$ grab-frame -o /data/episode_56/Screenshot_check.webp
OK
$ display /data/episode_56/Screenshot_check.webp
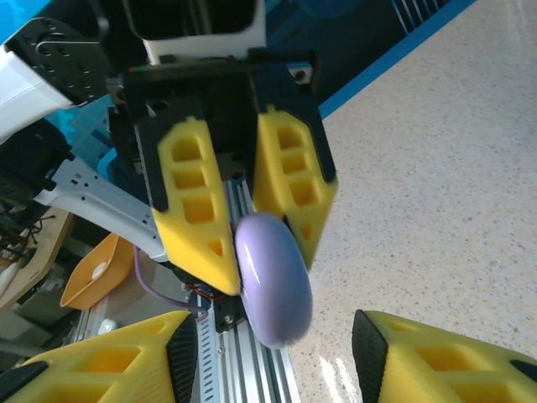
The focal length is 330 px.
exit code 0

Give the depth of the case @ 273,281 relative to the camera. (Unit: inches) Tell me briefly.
I'd say 3.9 in.
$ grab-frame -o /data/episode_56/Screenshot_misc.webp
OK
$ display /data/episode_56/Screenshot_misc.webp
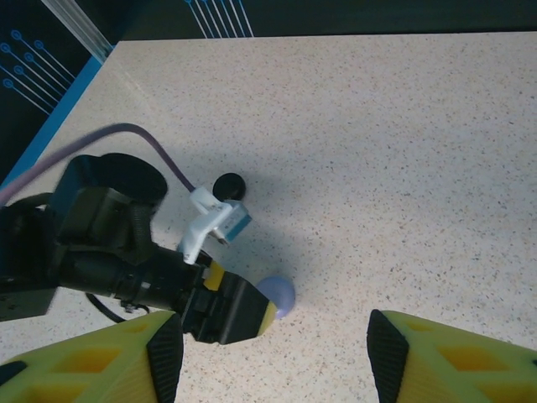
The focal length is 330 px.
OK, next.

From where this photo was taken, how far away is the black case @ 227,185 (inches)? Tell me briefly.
The depth is 18.5 in.
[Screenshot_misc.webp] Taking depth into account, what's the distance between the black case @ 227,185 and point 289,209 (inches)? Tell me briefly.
The distance is about 3.8 in.
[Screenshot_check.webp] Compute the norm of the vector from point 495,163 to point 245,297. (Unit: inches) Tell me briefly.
About 17.5 in, straight-line.
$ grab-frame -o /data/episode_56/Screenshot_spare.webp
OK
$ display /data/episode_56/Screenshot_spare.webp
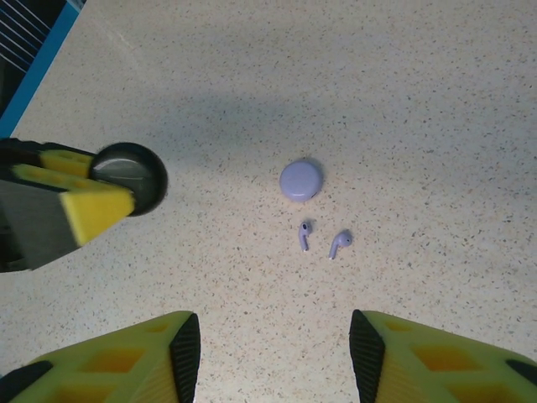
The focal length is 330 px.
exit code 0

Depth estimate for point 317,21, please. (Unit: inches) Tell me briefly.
Point 317,21 sits about 18.5 in away.
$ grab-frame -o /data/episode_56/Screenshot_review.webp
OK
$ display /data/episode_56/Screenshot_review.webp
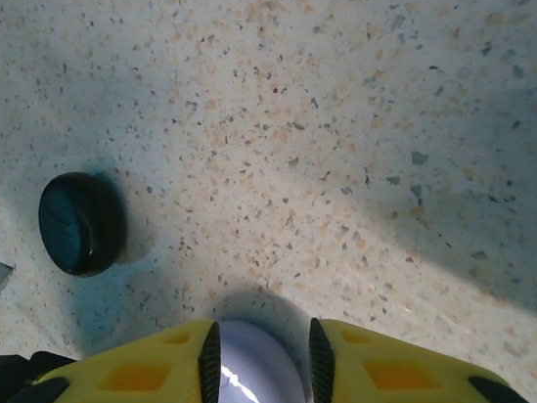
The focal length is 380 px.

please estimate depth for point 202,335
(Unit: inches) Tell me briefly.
Point 202,335 sits about 3.1 in away.
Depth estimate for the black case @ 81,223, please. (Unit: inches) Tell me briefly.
It's 6.4 in away.
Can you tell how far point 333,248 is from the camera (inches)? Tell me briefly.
It's 4.8 in away.
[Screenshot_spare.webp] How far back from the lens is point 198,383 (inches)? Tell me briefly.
It's 14.0 in away.
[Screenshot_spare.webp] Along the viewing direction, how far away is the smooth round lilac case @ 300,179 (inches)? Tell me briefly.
Roughly 14.8 in from the viewpoint.
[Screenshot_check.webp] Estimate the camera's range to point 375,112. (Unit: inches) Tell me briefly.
Maybe 24.7 in.
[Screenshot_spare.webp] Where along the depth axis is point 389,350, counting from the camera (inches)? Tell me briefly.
I'd estimate 2.6 in.
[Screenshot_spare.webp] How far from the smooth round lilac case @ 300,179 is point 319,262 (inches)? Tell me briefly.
My estimate is 3.7 in.
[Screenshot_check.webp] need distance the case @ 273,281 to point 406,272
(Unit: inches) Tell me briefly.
I get 14.5 in.
